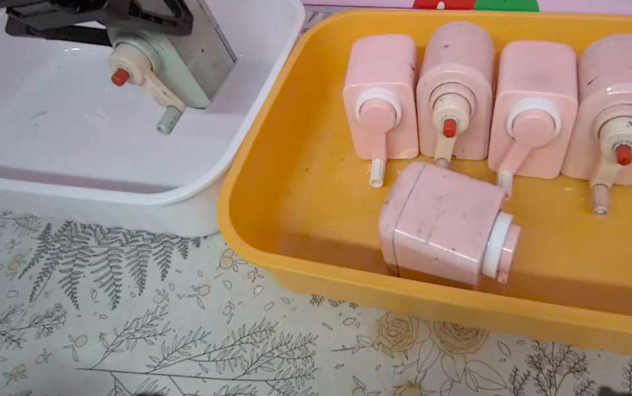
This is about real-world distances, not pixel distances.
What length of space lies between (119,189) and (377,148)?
0.240 metres

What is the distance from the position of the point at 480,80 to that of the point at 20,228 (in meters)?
0.405

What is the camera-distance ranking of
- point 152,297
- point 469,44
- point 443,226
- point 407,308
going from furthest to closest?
1. point 152,297
2. point 469,44
3. point 407,308
4. point 443,226

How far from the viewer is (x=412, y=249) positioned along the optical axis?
0.244 meters

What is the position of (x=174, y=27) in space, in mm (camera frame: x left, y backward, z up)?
(99, -332, 115)

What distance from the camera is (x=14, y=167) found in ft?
1.578

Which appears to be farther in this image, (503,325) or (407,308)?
(407,308)

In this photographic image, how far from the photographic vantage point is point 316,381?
291 mm

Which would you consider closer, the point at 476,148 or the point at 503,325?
the point at 503,325

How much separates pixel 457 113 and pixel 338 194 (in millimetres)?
120

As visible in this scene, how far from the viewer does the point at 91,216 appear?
0.382m

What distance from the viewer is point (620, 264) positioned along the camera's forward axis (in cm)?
28.0

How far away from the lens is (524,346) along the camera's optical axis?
0.882 ft

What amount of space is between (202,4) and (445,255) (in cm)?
26.5

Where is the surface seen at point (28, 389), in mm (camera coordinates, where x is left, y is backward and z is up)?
(189, -337, -118)

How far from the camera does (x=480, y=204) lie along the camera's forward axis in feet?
0.777

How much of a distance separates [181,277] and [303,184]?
0.114 m

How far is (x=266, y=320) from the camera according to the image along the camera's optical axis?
1.062ft

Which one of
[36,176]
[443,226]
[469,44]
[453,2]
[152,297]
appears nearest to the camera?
[443,226]

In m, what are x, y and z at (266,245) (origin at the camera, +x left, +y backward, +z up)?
(0.033, -0.332, -0.031)

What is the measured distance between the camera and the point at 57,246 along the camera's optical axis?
410 mm

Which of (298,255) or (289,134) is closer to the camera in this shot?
(298,255)

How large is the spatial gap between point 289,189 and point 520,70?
0.643ft
